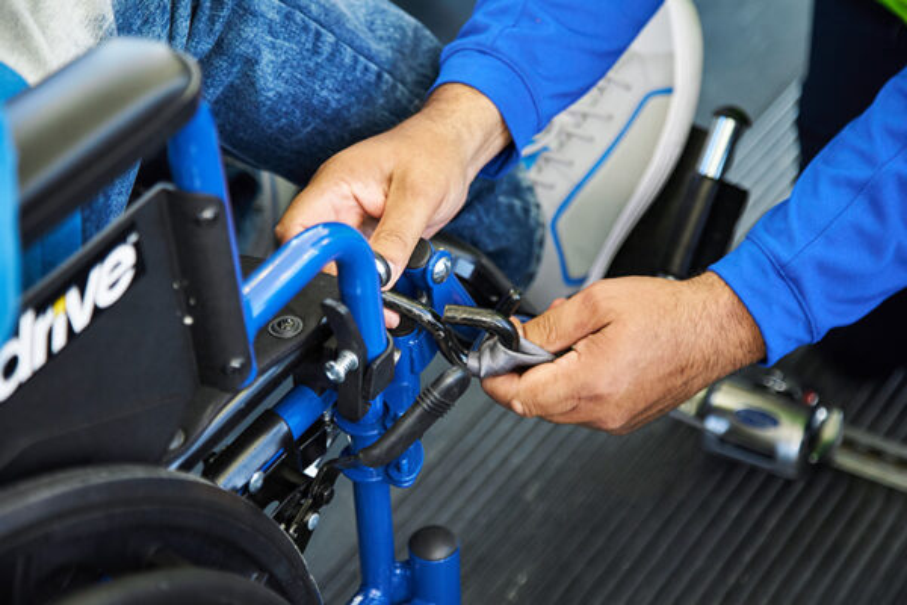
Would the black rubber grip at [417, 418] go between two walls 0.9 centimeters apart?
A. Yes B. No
B. No
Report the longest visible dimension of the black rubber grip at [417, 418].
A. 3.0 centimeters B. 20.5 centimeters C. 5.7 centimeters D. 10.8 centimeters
D. 10.8 centimeters
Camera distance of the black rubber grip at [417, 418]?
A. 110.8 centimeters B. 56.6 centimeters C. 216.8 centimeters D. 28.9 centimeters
A. 110.8 centimeters
